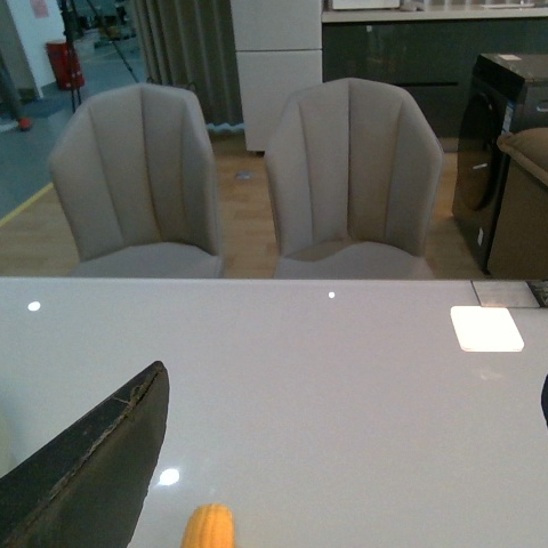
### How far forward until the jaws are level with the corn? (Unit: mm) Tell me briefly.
Around 139 mm to go.

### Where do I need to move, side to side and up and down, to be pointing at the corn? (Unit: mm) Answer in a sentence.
Shift 96 mm left and 291 mm down.

